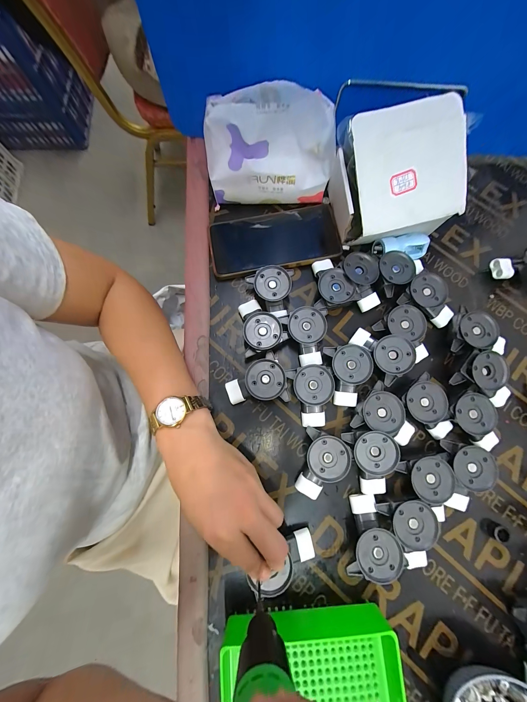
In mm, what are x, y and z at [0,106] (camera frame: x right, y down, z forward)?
(-1107, -1029, 1004)

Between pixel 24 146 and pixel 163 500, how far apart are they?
5.748 ft

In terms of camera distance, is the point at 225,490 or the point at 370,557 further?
the point at 370,557

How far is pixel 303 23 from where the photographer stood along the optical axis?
17.9cm

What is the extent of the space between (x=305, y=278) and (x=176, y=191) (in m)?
0.99

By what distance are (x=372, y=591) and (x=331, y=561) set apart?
48 mm

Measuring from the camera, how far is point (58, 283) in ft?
0.69

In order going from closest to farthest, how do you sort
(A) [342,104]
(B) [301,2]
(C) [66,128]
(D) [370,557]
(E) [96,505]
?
(B) [301,2] → (D) [370,557] → (E) [96,505] → (A) [342,104] → (C) [66,128]

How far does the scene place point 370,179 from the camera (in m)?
0.24

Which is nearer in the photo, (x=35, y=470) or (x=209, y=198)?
(x=35, y=470)

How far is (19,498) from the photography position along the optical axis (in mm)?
170

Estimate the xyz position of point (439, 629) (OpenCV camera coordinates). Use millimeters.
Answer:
(173, 274, 234)

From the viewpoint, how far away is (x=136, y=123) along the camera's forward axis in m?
0.74

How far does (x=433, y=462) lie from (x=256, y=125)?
391mm

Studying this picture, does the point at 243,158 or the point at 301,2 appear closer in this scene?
the point at 301,2

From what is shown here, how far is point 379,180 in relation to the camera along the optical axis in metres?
0.25

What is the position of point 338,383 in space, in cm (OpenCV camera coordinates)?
(8.3, 3.7, 26.5)

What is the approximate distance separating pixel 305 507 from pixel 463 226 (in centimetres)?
42.0

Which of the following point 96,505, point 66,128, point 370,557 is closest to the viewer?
point 370,557

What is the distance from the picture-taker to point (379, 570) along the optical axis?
0.22 metres

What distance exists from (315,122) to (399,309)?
0.22 metres

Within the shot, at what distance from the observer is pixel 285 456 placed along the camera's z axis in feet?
0.87

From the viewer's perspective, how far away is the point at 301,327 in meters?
0.27
